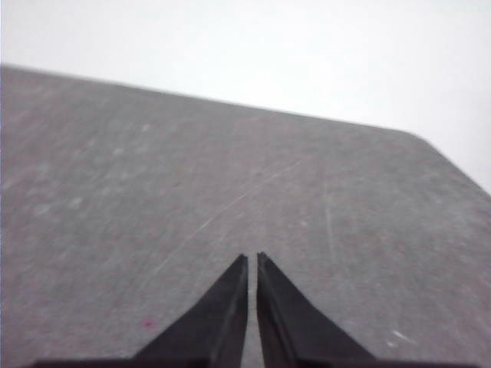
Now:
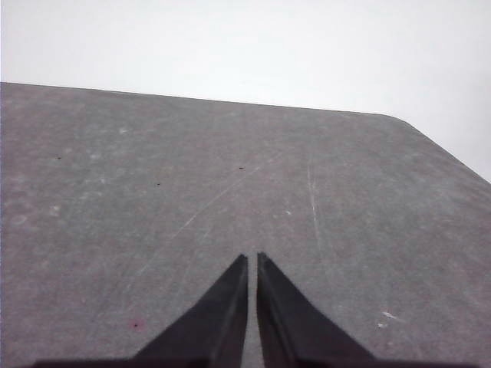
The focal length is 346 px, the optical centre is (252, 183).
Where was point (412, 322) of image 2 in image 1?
[422, 345]
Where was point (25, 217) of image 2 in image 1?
[47, 207]
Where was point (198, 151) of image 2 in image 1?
[217, 154]
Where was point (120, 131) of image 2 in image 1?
[143, 128]
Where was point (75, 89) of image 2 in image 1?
[101, 83]
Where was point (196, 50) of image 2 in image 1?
[222, 53]
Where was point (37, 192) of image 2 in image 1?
[60, 183]
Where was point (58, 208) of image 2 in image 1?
[80, 200]
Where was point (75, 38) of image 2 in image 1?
[105, 33]
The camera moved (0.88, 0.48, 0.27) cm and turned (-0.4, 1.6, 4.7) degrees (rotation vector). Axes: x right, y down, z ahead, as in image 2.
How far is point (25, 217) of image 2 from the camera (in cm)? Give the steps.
Match in image 1: (47, 207)
Lens distortion: small
Corrected for the turn = (47, 207) rotated by (0.4, -1.6, -4.7) degrees = (36, 222)
Parallax in x = 36 - 25 = 11 px
Pixels from centre = 36 - 252 = -216 px
Depth = (focal length * move right - pixels from centre * move ahead) / parallax = (346 * 0.88 - (-216) * 0.27) / 11 = (304.48 - (-58.32)) / 11 = 362.8 / 11 = 33.0 cm
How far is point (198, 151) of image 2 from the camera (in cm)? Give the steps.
Match in image 1: (217, 154)
Lens distortion: small
Corrected for the turn = (217, 154) rotated by (0.4, -1.6, -4.7) degrees = (205, 155)
Parallax in x = 205 - 198 = 7 px, too small to triangulate
Estimated depth ~ 49.1 cm
